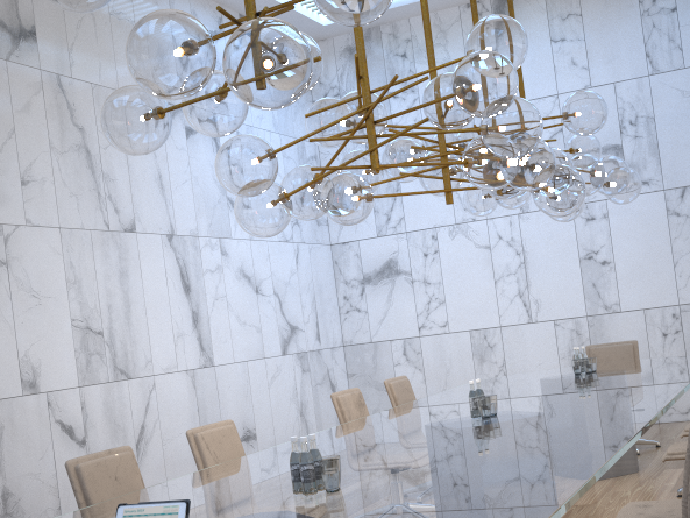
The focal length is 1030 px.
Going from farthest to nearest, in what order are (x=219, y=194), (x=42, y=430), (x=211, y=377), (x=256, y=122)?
1. (x=256, y=122)
2. (x=219, y=194)
3. (x=211, y=377)
4. (x=42, y=430)

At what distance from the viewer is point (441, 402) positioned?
725 centimetres

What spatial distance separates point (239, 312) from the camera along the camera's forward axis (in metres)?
10.4

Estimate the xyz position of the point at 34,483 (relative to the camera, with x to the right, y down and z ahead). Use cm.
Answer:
(-224, 162, 744)

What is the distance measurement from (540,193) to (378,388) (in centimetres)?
727

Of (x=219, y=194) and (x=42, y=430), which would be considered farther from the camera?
(x=219, y=194)

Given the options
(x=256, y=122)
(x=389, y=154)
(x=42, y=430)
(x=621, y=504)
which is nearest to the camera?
(x=389, y=154)

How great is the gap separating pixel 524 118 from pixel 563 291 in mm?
7180

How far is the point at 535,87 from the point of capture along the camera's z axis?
11679mm

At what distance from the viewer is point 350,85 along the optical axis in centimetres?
1262

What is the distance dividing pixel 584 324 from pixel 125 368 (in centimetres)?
530

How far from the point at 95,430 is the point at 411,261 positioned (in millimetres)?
5124

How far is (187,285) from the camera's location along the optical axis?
966 cm

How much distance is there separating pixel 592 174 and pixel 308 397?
5.65 m

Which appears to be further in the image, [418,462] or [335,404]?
[335,404]

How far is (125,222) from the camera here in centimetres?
892

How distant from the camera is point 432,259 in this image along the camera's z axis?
39.9 ft

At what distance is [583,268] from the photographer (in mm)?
11422

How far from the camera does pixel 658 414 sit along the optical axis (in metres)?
4.83

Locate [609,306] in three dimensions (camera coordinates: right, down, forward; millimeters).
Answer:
(2917, 526, 11298)

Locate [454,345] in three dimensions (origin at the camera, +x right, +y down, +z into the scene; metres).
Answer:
(1.28, 1.01, 12.02)

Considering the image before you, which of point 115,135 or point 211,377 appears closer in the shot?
point 115,135

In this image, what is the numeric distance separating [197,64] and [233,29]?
19.7 inches
